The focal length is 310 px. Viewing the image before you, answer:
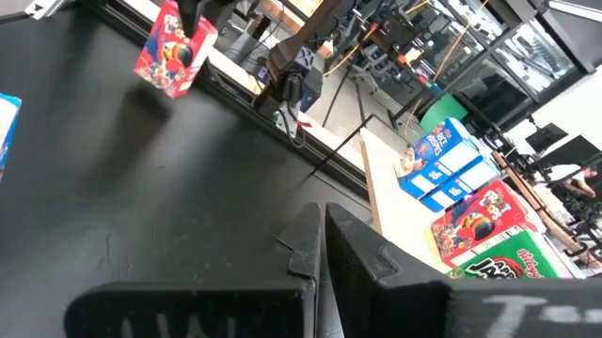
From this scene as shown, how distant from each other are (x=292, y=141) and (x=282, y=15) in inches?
42.93

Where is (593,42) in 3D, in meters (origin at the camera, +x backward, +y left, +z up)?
(-3.882, -3.765, 1.583)

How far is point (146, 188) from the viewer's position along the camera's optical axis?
0.378 metres

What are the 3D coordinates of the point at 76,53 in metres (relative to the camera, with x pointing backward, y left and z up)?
(-0.450, 0.332, 0.168)

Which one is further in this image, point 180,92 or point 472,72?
point 472,72

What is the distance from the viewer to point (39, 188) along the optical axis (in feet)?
0.990

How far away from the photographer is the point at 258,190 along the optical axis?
0.509 metres

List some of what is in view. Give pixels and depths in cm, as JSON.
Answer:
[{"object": "mat", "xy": [114, 149], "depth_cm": 38.5}]

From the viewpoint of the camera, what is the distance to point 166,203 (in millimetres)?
382

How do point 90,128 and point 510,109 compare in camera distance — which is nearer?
point 90,128

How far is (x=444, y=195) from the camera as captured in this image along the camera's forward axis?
1.633ft

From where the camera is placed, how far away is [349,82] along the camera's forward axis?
168.84 inches

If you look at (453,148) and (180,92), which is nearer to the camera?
(453,148)

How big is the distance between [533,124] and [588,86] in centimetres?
87.0

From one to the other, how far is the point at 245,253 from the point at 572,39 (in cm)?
530.2

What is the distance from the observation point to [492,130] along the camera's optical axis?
4178 millimetres

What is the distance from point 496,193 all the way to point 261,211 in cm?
33.4

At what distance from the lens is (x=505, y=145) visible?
3818 millimetres
